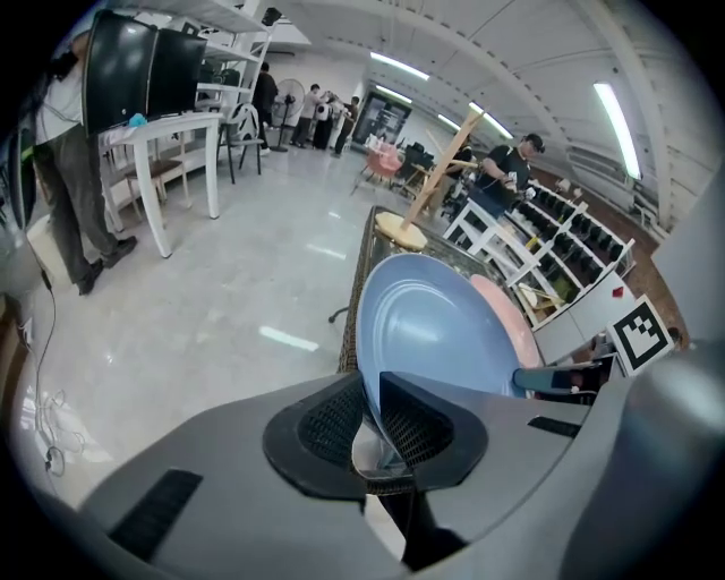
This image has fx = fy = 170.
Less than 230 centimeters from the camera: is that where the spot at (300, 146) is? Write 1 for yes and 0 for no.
0
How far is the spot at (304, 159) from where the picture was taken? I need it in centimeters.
270.5 centimeters
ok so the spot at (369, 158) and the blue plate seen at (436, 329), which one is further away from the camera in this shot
the spot at (369, 158)
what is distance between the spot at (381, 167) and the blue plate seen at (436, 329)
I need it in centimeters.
363.9 centimeters
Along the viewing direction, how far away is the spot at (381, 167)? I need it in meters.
2.908 meters
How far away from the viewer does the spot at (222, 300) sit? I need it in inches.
28.9 inches
